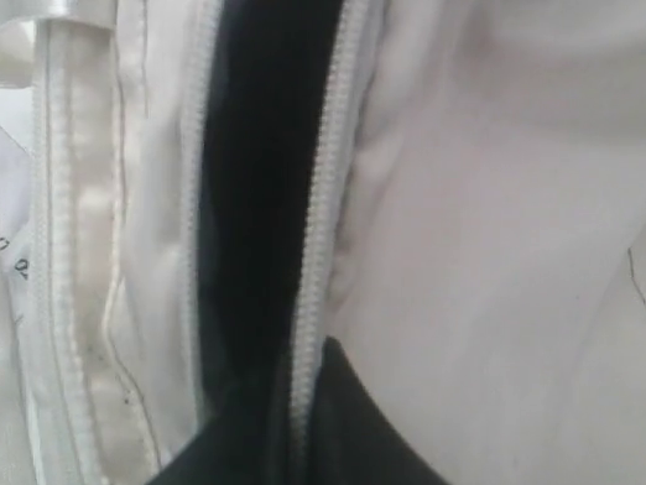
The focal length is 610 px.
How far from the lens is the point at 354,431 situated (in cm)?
8.8

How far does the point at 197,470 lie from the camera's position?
76 mm

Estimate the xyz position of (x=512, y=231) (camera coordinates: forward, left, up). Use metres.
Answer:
(0.250, -0.074, 0.004)

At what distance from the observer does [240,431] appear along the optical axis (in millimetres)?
86

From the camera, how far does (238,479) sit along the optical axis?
2.95 inches

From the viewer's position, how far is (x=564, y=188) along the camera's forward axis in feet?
0.829

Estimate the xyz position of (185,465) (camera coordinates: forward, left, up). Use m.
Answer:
(0.077, 0.017, -0.027)

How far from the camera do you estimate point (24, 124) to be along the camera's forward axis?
24.8 cm

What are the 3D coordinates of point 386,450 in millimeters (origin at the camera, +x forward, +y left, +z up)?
(84, -8, -27)

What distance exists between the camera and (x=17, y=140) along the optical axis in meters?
0.248

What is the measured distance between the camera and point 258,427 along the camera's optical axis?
88mm

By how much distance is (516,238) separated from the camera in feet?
0.819
